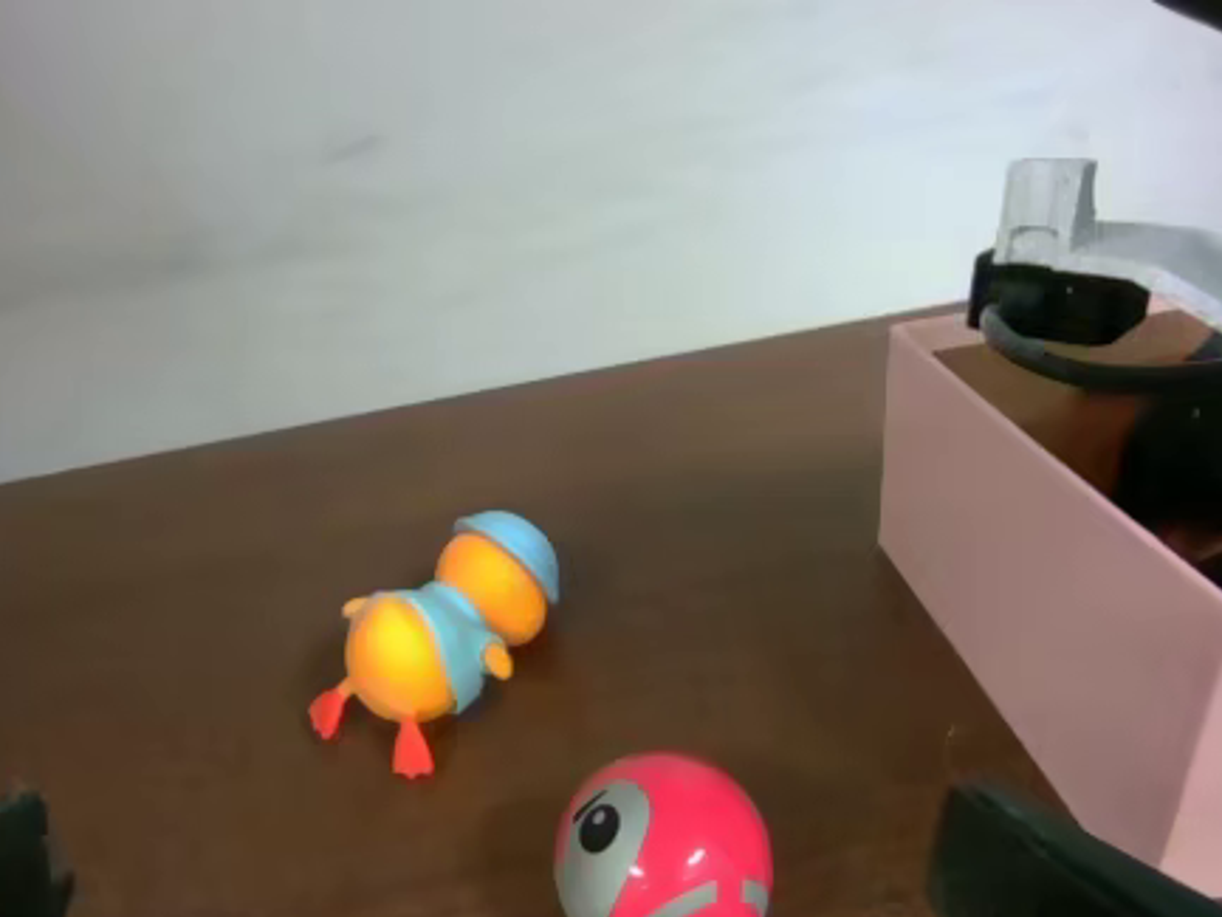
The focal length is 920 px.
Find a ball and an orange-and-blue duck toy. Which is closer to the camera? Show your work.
Ball: at (661, 856), depth ≈ 22.5 cm
Orange-and-blue duck toy: at (430, 636), depth ≈ 33.5 cm
Comparison: 22.5 < 33.5
Answer: ball
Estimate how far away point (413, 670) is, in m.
0.334
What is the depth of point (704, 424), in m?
0.535
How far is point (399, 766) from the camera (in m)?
0.332
